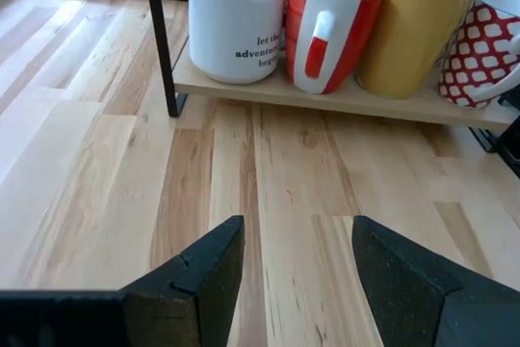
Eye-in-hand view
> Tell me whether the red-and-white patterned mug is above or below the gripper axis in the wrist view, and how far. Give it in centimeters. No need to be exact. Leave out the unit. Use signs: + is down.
-9
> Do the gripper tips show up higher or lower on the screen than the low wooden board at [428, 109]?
lower
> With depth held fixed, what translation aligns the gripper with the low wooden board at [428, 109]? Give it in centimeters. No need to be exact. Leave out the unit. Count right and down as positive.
+17, +0
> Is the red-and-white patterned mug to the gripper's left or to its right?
right
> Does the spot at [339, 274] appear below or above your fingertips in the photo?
below
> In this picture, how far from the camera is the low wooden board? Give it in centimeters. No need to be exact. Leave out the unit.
37
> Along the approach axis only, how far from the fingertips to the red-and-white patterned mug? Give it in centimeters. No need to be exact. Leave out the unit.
24
